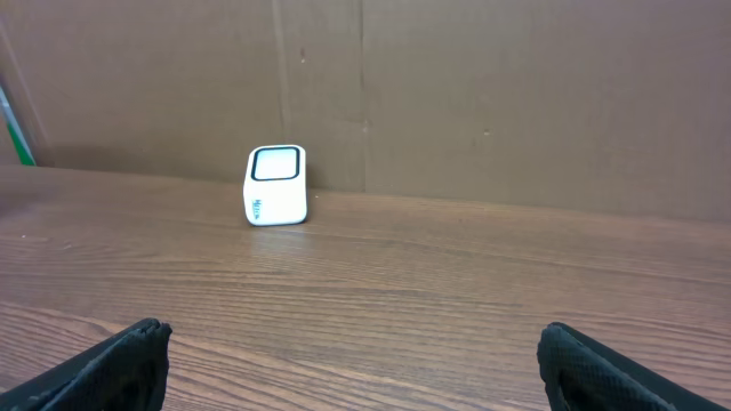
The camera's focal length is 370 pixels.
The vector from the surface at (431, 101) to the surface at (420, 37) has a length of 93 mm.
The vector from the surface at (548, 89) to the surface at (724, 175) has a length of 266 mm.
The vector from the surface at (709, 111) to the surface at (271, 79) has a length of 631 mm.
Depth-wise, of the surface at (271, 79) and the surface at (420, 37), the nearer is the surface at (420, 37).
From the viewpoint of this photo, the surface at (709, 111) is 478 mm away.
Relative to the camera, the surface at (548, 89) sits at a depth of 519 mm.
